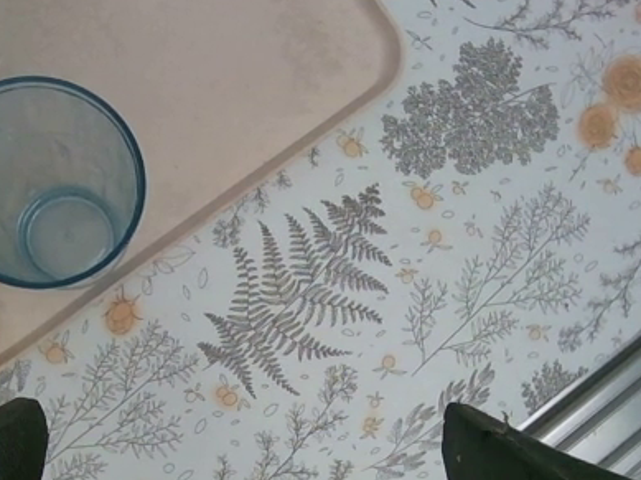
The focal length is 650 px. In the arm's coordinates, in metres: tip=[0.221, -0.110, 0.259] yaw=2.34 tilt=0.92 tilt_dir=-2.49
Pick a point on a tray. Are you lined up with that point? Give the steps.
Tray: pixel (211, 35)
Where the gripper would land if lowered straight down: (184, 382)
Error right in the picture: about 0.016 m
Error up in the picture: about 0.217 m
Picture right, in the arm's axes = (cos(yaw), sin(yaw)) = (cos(2.34), sin(2.34)) = (-0.696, 0.718)
Picture up, in the arm's axes = (-sin(yaw), cos(yaw)) = (-0.718, -0.696)
Move = error right * picture right + error up * picture up = 0.016 * (-0.696, 0.718) + 0.217 * (-0.718, -0.696) = (-0.167, -0.140) m
Target = tip + move = (0.221, -0.110) + (-0.167, -0.140) = (0.054, -0.250) m
Distance to move = sqrt((-0.167)^2 + (-0.140)^2) = 0.218 m
Lined up (within 0.02 m)? 0.218 >= 0.02, so no
